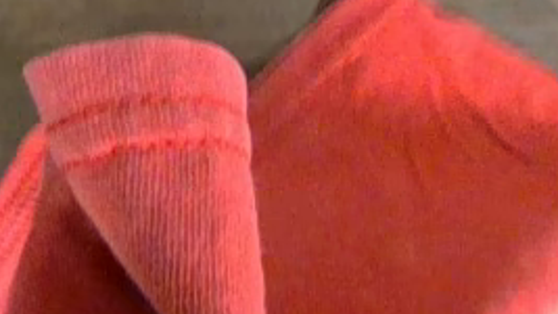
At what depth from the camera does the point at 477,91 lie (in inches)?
8.25

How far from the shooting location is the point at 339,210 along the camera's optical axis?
20.1 cm

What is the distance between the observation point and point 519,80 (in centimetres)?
21.2

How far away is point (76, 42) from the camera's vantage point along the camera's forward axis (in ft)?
0.602

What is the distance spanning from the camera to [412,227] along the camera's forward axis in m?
0.203

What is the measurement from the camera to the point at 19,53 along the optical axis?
181 mm

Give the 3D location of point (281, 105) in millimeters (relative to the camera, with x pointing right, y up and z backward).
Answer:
(0, 15, -197)

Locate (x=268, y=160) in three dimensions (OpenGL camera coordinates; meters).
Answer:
(-0.003, -0.001, -0.198)

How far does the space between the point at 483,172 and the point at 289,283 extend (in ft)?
0.224

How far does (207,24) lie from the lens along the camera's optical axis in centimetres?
19.1

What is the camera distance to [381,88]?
0.204 m

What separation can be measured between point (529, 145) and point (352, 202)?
5.9 centimetres

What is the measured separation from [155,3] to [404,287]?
10.8 cm

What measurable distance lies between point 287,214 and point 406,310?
44 mm

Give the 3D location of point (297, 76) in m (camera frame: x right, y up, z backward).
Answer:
(0.005, 0.023, -0.198)

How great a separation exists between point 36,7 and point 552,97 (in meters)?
0.155

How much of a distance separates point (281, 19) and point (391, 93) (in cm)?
4.0

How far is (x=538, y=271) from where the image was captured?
203mm
